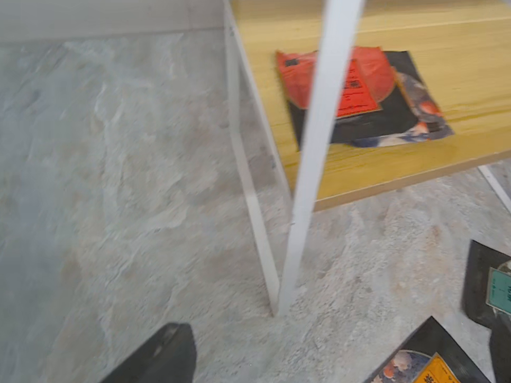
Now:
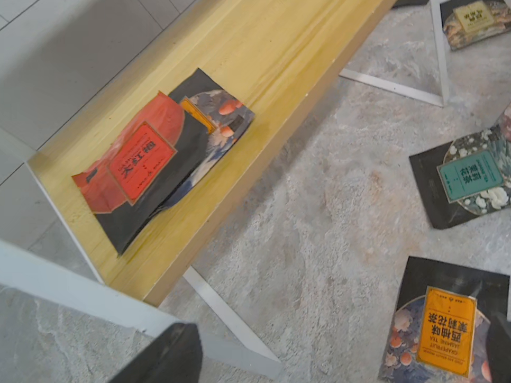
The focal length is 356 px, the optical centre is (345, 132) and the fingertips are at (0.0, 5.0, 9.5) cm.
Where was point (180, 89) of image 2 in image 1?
[388, 56]
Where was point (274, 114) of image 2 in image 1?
[464, 145]
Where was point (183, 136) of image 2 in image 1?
[388, 101]
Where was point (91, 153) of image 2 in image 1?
[291, 41]
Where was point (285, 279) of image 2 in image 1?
[321, 247]
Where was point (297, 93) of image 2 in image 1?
[489, 144]
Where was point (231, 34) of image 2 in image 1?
[441, 45]
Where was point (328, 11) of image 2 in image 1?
out of view
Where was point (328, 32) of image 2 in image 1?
out of view
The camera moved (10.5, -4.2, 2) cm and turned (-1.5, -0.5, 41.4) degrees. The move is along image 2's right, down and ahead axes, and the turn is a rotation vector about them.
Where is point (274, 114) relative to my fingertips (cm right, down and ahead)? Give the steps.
Match in image 1: (464, 145)
Lens distortion: small
With the camera's turn undone = (464, 145) rotated by (1.5, 0.5, -41.4) degrees = (443, 53)
Disparity in x = 443 - 274 = 169 px
Pixels from centre = 443 - 345 = 98 px
Depth = (focal length * move right - pixels from centre * move ahead) / disparity = (356 * 10.5 - 98 * 2) / 169 = (3738 - 196) / 169 = 3542 / 169 = 21.0 cm
Right of the camera = (x - centre x) * depth / focal length = (274 - 345) * 21.0 / 356 = -4.2 cm
Down from the camera = (y - centre y) * depth / focal length = (114 - 132) * 21.0 / 356 = -1.1 cm
Offset = (right, down, depth) - fingertips = (-4.2, -1.1, 21.0) - (0.0, 5.0, 9.5) = (-4.2, -6.1, 11.5) cm
Is that point where the fingertips would close? no
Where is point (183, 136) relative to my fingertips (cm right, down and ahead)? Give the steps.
Match in image 1: (388, 101)
Lens distortion: small
With the camera's turn undone = (388, 101) rotated by (1.5, 0.5, -41.4) degrees = (356, 70)
Disparity in x = 356 - 183 = 173 px
Pixels from centre = 356 - 345 = 11 px
Depth = (focal length * move right - pixels from centre * move ahead) / disparity = (356 * 10.5 - 11 * 2) / 173 = (3738 - 22) / 173 = 3716 / 173 = 21.5 cm
Right of the camera = (x - centre x) * depth / focal length = (183 - 345) * 21.5 / 356 = -9.8 cm
Down from the camera = (y - centre y) * depth / focal length = (136 - 132) * 21.5 / 356 = 0.2 cm
Offset = (right, down, depth) - fingertips = (-9.8, 0.2, 21.5) - (0.0, 5.0, 9.5) = (-9.8, -4.8, 12.0) cm
Is that point where the fingertips would close? no
